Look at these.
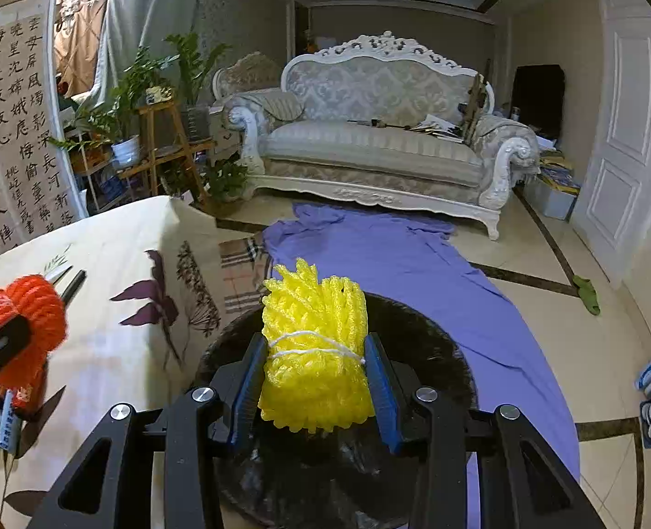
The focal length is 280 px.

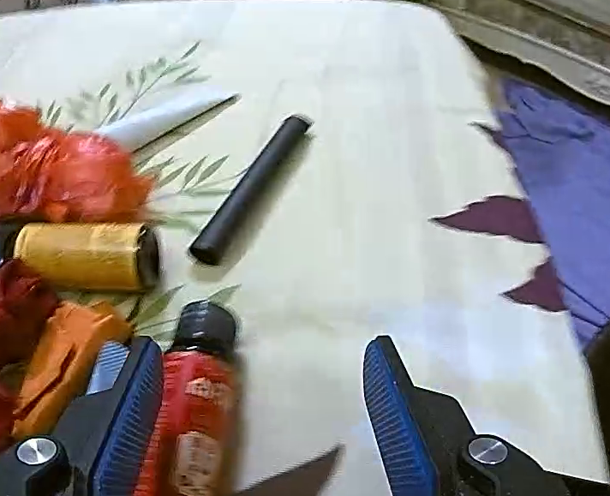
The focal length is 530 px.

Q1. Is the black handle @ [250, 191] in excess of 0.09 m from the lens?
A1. yes

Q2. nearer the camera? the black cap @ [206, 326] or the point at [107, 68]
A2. the black cap @ [206, 326]

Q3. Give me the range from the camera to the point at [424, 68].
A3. 0.30 m

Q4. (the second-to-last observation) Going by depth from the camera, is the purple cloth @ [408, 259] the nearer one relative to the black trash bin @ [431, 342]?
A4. no

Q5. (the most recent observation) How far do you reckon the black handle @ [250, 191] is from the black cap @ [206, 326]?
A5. 0.07 m

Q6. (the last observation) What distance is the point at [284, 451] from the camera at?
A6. 0.14 m

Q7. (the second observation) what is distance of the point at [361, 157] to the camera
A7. 0.24 m

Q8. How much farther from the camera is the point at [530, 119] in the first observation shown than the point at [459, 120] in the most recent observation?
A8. 2.07 m

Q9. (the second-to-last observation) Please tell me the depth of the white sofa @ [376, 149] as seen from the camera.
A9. 1.41 m

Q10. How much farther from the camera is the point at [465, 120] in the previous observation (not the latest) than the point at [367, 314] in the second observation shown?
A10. 1.41 m

